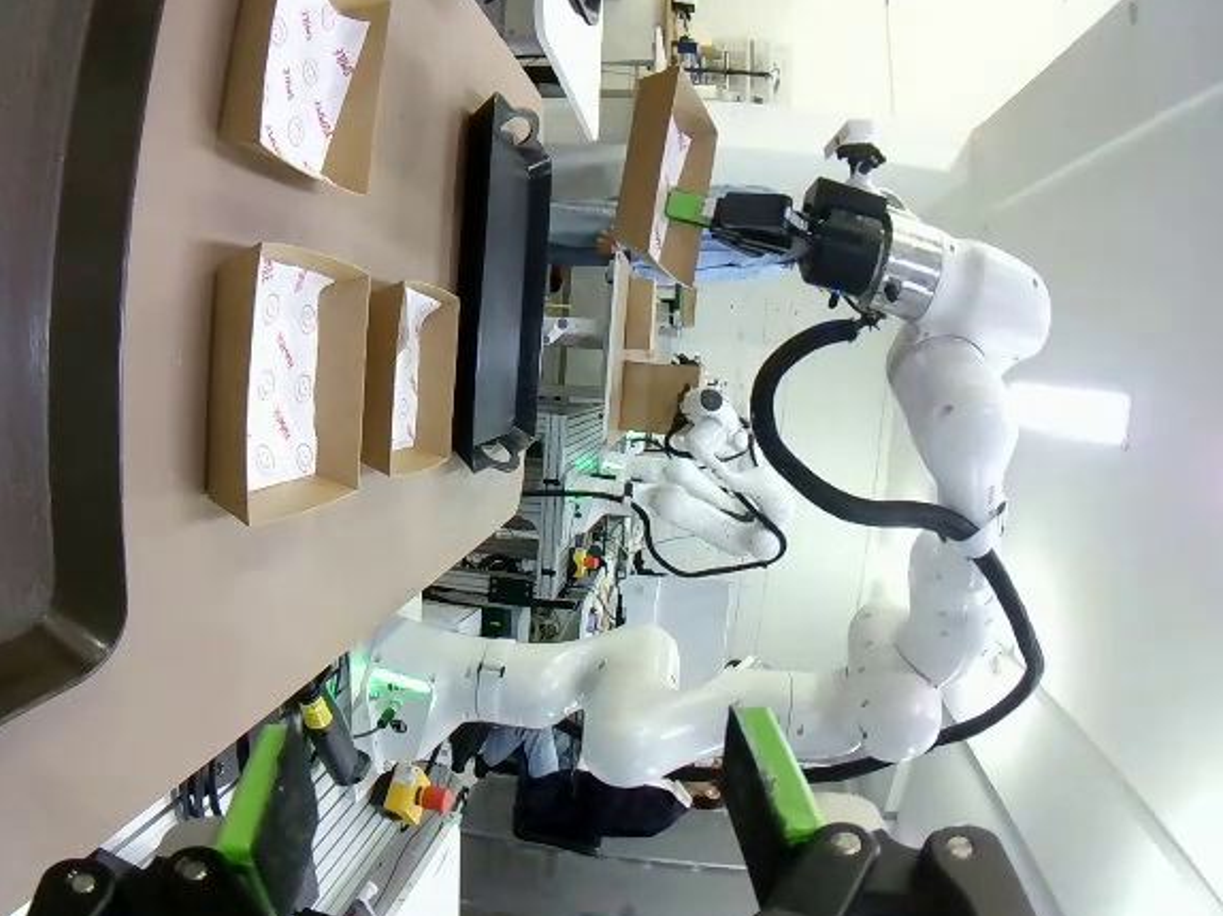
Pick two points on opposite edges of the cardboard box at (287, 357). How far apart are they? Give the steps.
Real size ≈ 15.4 cm
Edge pixels: (279, 518), (294, 248)
Apparent size = sqrt((294 - 279)^2 + (518 - 248)^2) = 270 px
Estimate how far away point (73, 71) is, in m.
0.235
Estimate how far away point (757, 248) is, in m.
0.598
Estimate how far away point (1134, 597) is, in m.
2.036
